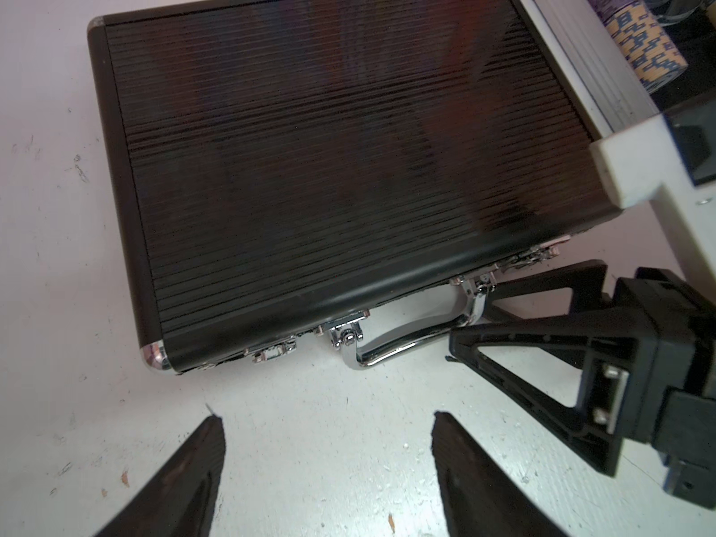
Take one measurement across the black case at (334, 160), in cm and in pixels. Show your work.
Real span ≈ 28.9 cm
Endpoints: (115, 198), (582, 118)
Span in pixels = sqrt((582 - 115)^2 + (198 - 118)^2) = 474 px
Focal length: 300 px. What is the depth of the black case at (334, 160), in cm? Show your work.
Depth = focal length * real span / span in pixels = 300 * 28.9 / 474 = 18.3 cm
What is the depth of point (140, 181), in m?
0.160
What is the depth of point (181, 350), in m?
0.141
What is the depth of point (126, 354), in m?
0.197
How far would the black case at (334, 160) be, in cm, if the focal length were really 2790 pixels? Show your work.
Depth = focal length * real span / span in pixels = 2790 * 28.9 / 474 = 170.1 cm
